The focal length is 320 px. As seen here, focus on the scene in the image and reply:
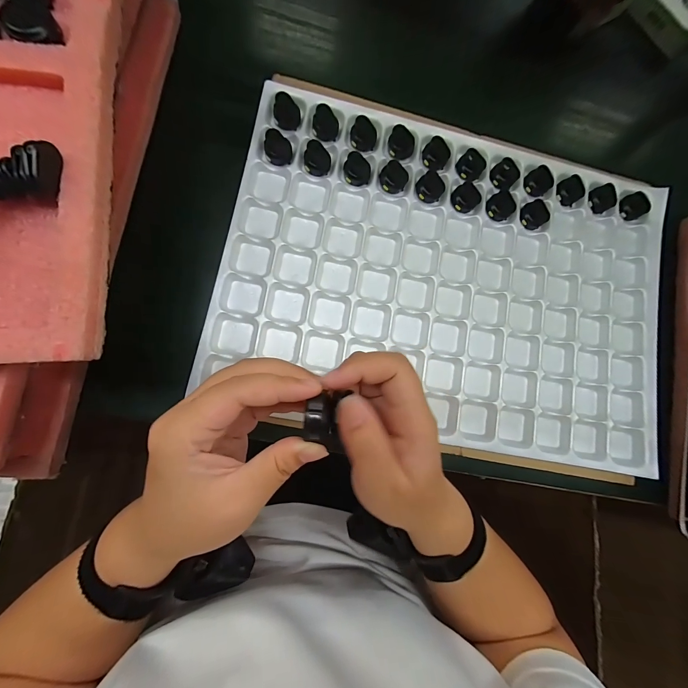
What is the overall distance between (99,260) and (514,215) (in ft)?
1.353

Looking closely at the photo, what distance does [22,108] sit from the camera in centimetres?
20.6

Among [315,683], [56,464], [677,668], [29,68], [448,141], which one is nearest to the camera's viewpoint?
[315,683]

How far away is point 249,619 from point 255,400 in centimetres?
16.5

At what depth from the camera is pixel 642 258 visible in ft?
1.295

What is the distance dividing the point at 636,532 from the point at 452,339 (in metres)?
0.691

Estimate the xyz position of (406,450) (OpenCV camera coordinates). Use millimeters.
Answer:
(34, 58, 173)

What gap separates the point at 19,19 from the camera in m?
0.204

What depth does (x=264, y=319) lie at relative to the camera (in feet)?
1.058

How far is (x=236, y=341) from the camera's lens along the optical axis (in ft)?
1.072

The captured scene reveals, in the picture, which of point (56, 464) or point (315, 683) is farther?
point (56, 464)

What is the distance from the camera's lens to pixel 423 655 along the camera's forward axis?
20.4 centimetres

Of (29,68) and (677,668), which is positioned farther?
(677,668)

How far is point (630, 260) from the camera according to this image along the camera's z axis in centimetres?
39.9

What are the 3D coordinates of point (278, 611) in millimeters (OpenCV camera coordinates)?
(-45, 183, 218)

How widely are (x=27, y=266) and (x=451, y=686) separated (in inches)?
14.29

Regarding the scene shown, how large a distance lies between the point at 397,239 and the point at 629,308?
309 mm

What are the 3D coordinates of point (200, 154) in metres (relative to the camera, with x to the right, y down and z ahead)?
(-0.173, -0.229, 0.384)

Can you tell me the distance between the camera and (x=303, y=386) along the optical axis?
169mm

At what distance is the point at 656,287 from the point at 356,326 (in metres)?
0.368

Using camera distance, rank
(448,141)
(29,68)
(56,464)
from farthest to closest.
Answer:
(448,141) > (56,464) > (29,68)

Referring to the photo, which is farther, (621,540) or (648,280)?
(621,540)

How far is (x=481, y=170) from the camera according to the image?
37.3 centimetres
